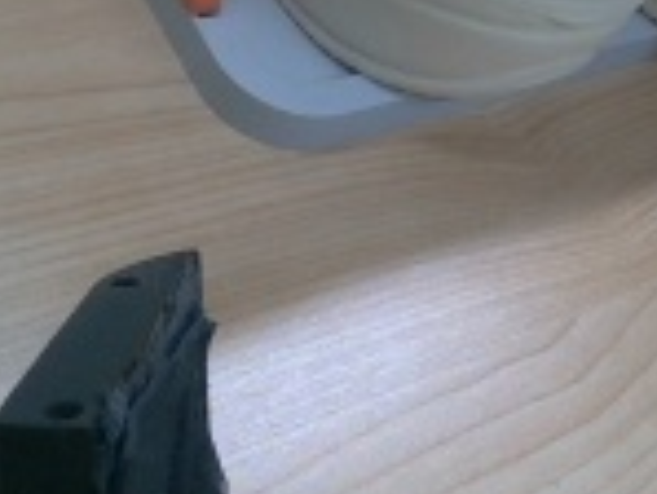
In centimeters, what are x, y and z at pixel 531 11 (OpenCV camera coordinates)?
(4.1, -4.7, 19.5)

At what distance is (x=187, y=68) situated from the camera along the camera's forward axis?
0.215 meters

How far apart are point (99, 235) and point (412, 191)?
0.242ft

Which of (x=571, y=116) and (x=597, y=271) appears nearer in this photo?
(x=597, y=271)

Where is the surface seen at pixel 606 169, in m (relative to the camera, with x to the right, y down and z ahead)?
(0.073, -0.020, 0.252)

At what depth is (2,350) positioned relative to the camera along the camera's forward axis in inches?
6.63

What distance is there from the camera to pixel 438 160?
0.231 meters

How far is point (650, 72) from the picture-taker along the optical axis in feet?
0.921

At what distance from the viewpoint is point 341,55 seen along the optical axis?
0.216 meters

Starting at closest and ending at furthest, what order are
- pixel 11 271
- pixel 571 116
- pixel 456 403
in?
pixel 11 271
pixel 456 403
pixel 571 116

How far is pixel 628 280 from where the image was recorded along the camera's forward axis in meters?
0.235

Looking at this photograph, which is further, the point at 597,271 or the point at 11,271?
the point at 597,271

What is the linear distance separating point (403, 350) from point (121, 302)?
112 mm

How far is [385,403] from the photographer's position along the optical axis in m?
0.192

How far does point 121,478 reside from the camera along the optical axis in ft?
0.248

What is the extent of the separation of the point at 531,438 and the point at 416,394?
2.8 cm

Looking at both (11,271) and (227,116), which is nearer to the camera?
(11,271)

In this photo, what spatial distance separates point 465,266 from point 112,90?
86 mm

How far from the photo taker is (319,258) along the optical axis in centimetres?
20.4

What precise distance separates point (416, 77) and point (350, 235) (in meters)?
0.038

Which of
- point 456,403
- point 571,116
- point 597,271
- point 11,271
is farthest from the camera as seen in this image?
point 571,116

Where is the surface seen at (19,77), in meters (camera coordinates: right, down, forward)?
(-0.062, -0.034, 0.199)

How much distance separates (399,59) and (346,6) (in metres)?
0.016
